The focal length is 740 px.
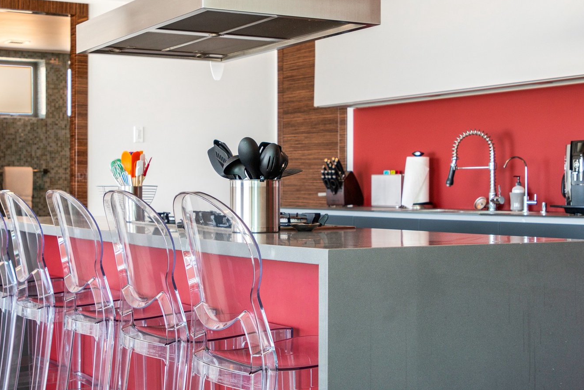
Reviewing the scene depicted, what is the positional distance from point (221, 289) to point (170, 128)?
3704 mm

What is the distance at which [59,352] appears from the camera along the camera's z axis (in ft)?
10.7

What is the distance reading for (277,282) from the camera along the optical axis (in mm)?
2222

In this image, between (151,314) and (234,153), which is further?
(234,153)

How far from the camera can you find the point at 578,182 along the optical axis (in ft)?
11.9

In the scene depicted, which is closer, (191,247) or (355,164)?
(191,247)

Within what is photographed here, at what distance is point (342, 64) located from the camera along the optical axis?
4.91 meters

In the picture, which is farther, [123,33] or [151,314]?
[123,33]

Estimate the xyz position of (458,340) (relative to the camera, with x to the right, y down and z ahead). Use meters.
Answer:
(0.44, 0.38, 1.99)

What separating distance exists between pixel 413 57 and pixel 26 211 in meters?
2.58

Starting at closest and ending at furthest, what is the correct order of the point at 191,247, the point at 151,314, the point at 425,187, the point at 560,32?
the point at 191,247 → the point at 151,314 → the point at 560,32 → the point at 425,187

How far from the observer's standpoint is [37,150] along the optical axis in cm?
646

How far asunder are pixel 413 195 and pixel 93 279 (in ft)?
8.67

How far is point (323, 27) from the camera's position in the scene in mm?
2912

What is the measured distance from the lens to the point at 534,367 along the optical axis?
2.15 metres

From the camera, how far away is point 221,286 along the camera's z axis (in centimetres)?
184

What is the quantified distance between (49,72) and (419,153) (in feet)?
11.8

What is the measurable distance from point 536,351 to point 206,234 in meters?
1.02

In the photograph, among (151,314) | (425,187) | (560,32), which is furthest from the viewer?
(425,187)

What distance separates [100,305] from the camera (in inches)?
95.7

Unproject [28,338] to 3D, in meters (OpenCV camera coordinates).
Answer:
(-1.13, 0.62, 3.17)

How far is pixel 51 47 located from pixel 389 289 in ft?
17.1

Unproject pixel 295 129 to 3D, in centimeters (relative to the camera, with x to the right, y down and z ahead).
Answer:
(3, -50, 562)
